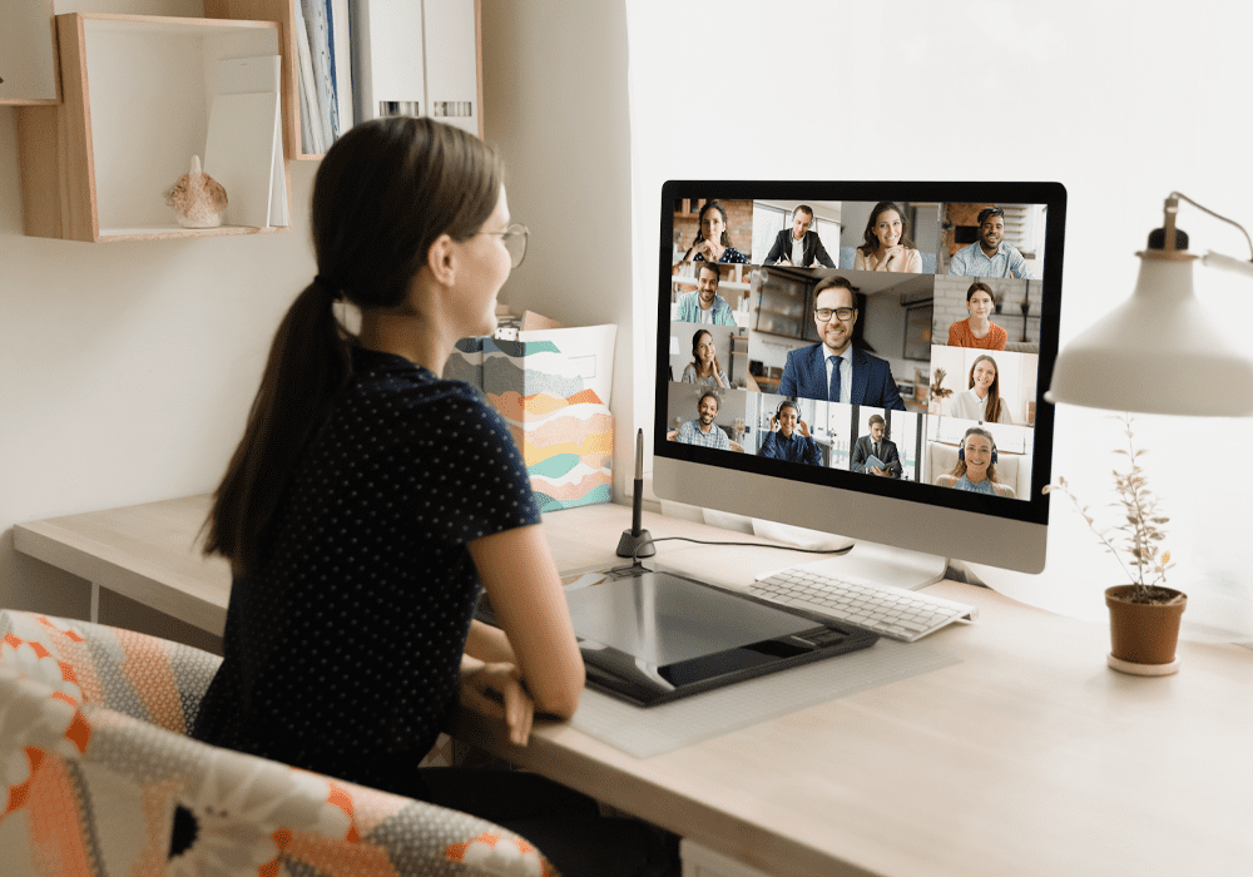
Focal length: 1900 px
<question>How long does the book @ 248,140 measure from end to end, in meters? A rough figure will do.</question>
<answer>0.2 metres</answer>
<question>Tell me how long the graphics tablet @ 689,634 is, end to end. I need it in meters. A rough figure will do.</question>
<answer>0.4 metres</answer>
